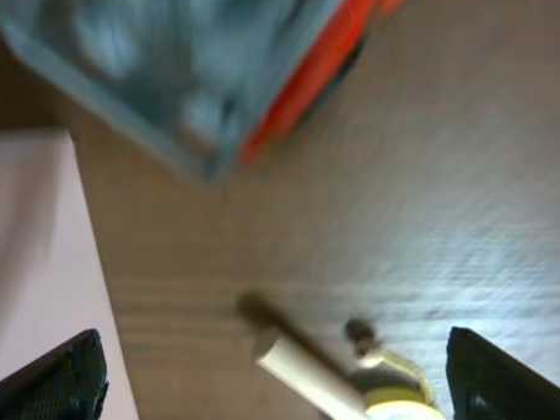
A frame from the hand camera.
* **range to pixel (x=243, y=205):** 150 millimeters
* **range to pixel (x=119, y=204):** 151 millimeters
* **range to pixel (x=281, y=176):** 146 millimeters
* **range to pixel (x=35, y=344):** 172 millimeters
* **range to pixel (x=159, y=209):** 152 millimeters
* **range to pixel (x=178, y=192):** 149 millimeters
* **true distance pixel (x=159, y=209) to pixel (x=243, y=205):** 33 millimeters
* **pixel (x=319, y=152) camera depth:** 142 millimeters
